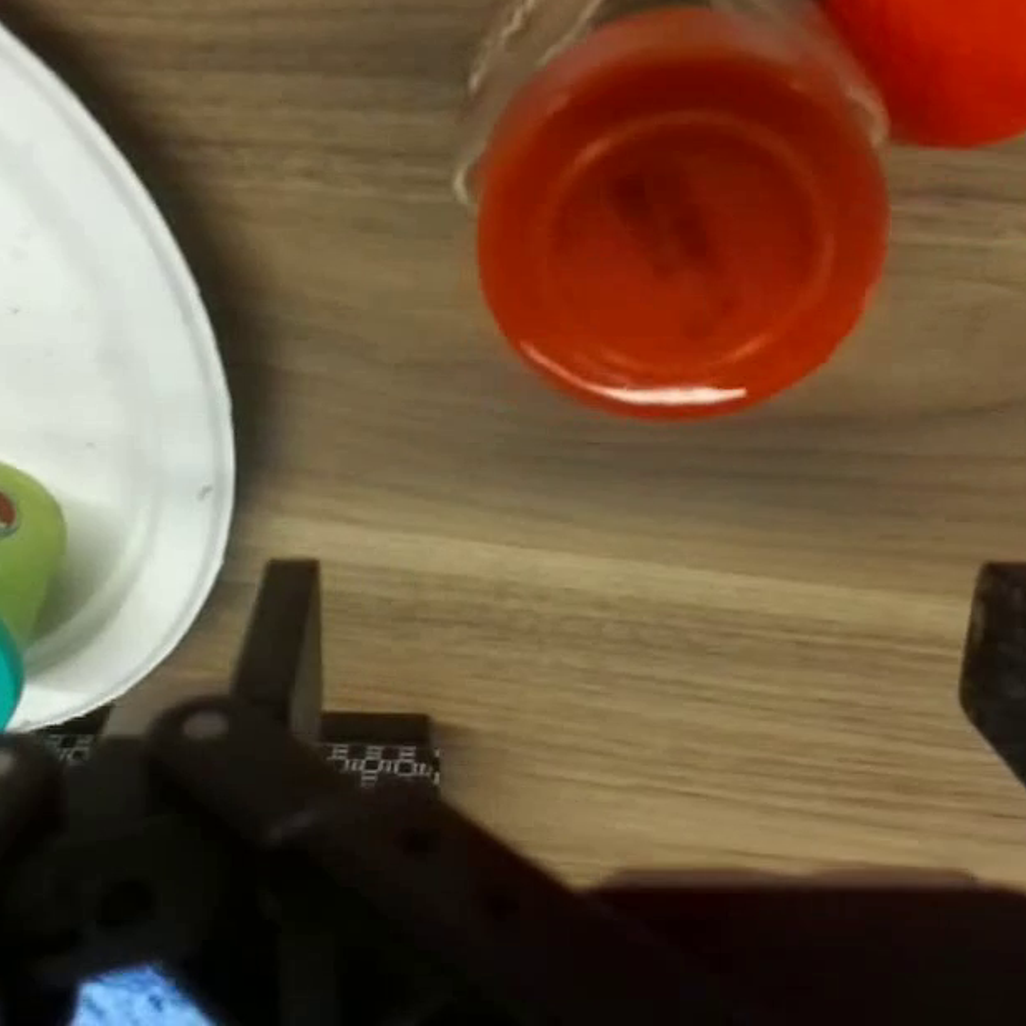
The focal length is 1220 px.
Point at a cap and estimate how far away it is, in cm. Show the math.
Location: (683, 183)
Endpoints: (682, 7), (682, 416)
Apparent size = 416 - 7 = 409 px
Actual size ≈ 4.4 cm
Distance = focal length * actual size / apparent size = 1220 * 4.4 / 409 = 13.1 cm
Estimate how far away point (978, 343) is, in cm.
25.0
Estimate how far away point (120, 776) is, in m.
0.114
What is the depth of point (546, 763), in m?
0.332
